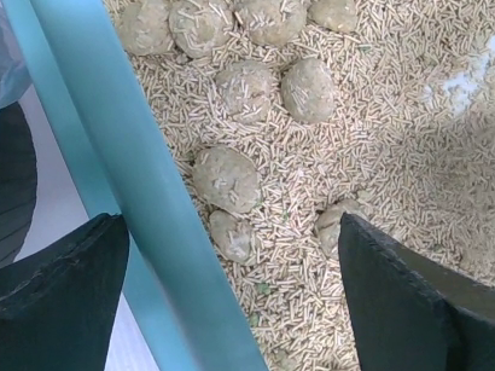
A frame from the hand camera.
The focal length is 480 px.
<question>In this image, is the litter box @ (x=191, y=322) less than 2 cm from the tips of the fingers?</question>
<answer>No.</answer>
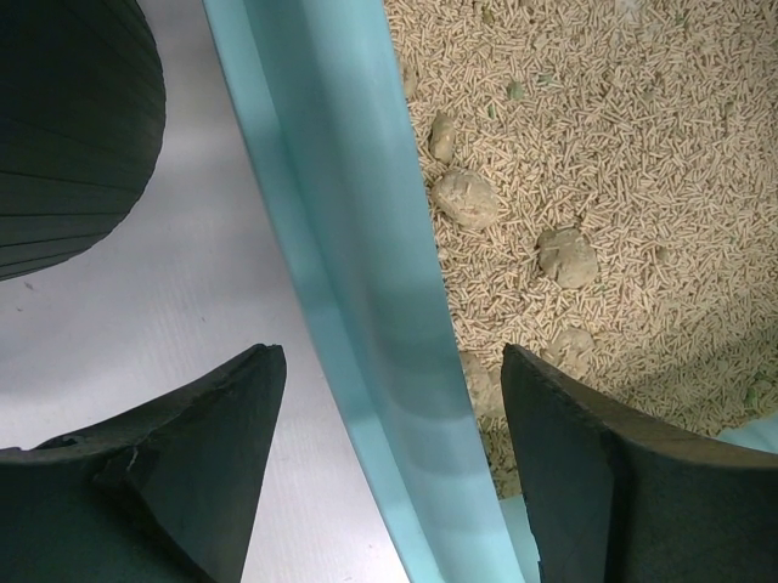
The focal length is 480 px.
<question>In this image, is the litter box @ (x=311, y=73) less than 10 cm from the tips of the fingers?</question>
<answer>Yes.</answer>
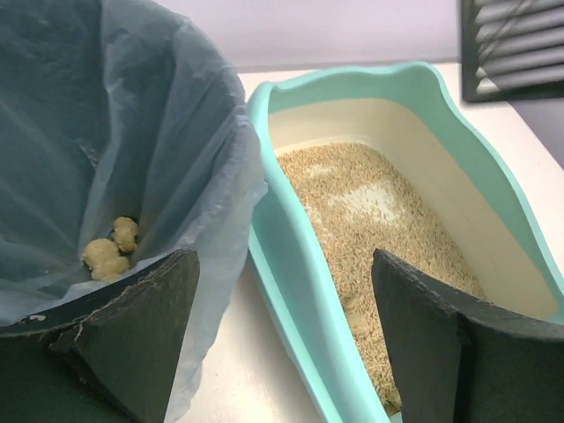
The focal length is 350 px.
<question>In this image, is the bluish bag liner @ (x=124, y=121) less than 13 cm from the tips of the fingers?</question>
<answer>No.</answer>
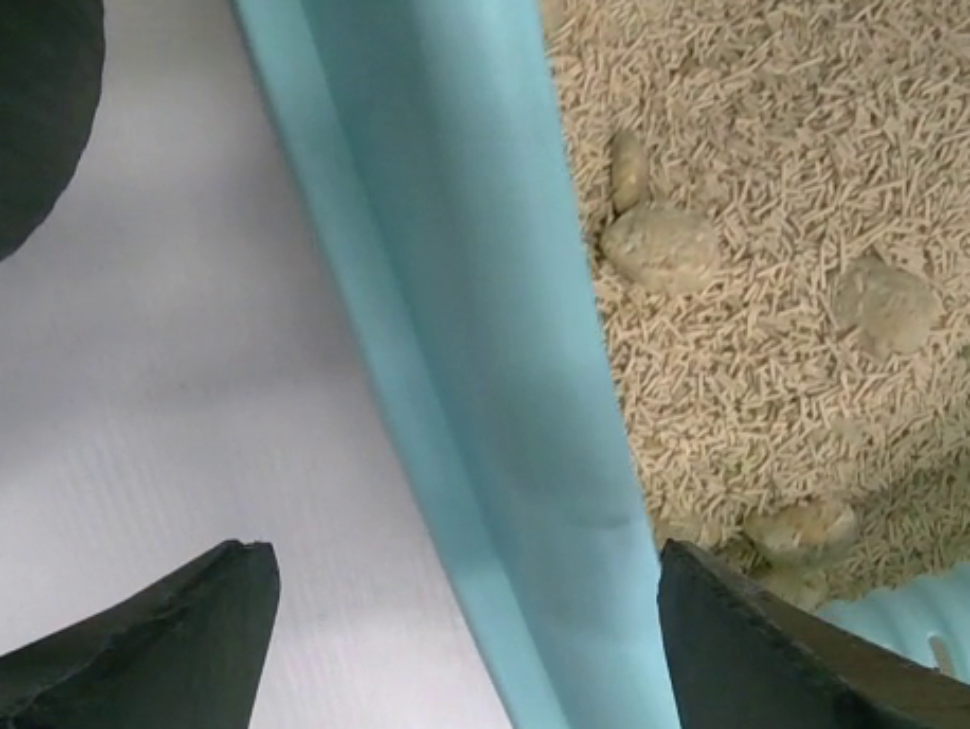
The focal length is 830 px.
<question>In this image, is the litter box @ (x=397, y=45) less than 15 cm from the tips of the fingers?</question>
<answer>Yes.</answer>
